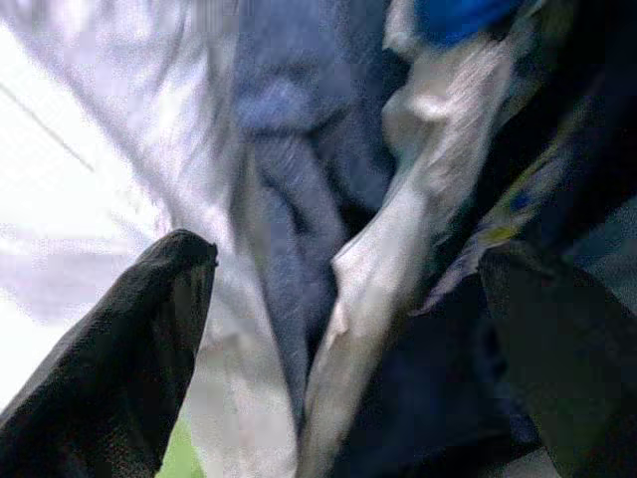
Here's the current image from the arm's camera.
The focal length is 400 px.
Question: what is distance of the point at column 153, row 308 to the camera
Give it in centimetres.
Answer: 6.7

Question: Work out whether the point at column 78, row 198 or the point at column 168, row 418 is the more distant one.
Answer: point at column 78, row 198

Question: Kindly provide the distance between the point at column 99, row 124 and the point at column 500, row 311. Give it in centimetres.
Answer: 13.9

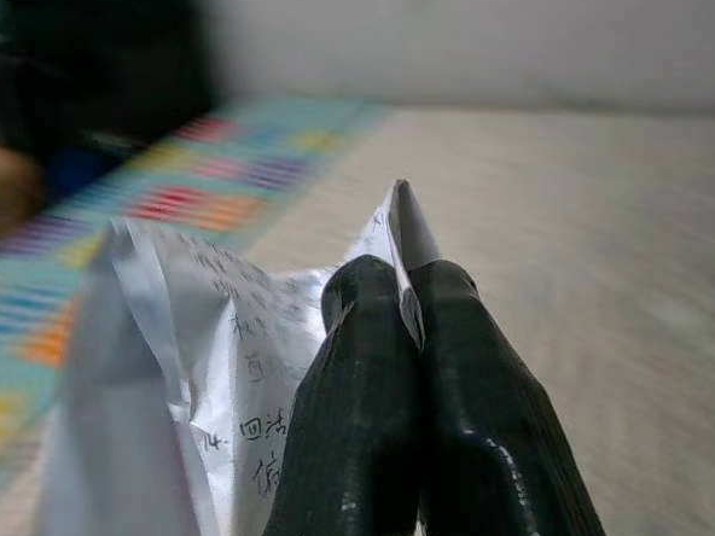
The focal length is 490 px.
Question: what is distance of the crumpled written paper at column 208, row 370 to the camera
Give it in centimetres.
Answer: 9.0

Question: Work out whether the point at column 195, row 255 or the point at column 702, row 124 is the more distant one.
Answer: point at column 702, row 124

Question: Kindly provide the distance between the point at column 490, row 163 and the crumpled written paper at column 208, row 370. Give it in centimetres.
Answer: 90.1

